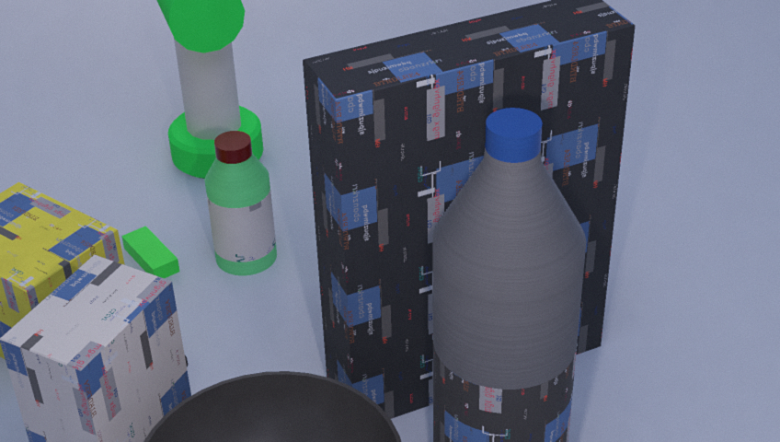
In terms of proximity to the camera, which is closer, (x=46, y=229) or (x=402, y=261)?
(x=402, y=261)

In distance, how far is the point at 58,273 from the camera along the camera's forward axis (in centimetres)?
90.6

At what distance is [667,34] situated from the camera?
1372mm

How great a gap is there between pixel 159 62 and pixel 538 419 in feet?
2.506

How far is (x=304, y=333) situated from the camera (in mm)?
987

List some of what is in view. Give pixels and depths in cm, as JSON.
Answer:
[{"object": "block", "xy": [150, 252], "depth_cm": 105.4}]

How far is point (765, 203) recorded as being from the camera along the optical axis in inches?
43.81

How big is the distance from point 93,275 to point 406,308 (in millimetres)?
213

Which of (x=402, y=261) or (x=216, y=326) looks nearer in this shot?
(x=402, y=261)

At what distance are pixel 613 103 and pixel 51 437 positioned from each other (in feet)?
1.415

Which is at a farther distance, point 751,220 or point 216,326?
point 751,220

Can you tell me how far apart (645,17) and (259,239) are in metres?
0.605

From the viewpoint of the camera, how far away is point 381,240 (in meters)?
0.807

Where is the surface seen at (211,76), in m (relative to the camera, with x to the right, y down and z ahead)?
(-0.164, -0.132, 1.117)

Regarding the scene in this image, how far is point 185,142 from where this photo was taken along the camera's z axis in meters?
1.154

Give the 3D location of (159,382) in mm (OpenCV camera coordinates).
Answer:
(-153, 107, 810)

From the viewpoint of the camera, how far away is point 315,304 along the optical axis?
1.016 metres

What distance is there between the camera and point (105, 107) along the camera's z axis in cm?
127.6
